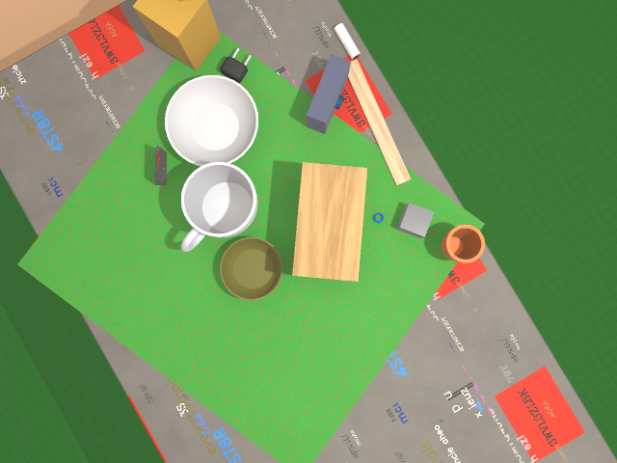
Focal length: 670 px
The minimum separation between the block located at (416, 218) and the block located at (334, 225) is 54 millimetres.
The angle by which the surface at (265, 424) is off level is 0°.
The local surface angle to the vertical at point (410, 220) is 89°.
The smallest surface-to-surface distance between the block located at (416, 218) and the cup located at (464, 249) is 23 millimetres.
